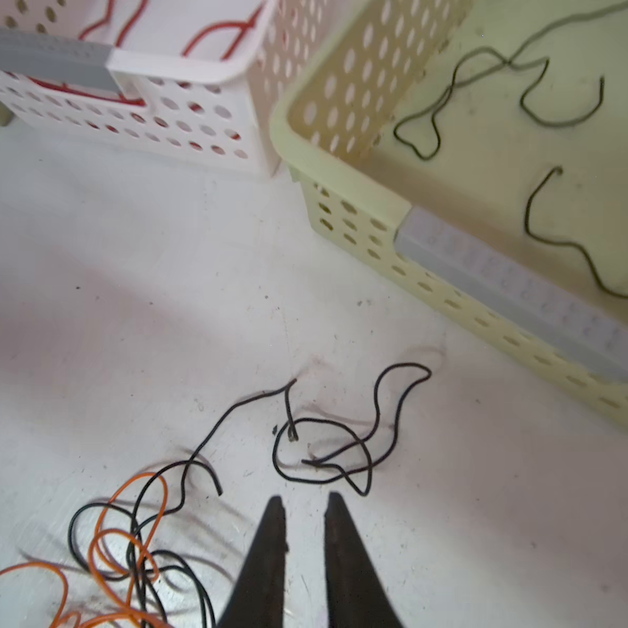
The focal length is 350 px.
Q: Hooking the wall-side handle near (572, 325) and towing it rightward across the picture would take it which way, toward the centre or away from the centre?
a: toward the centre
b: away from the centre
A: b
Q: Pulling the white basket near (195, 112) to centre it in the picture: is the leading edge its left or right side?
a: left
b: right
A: b
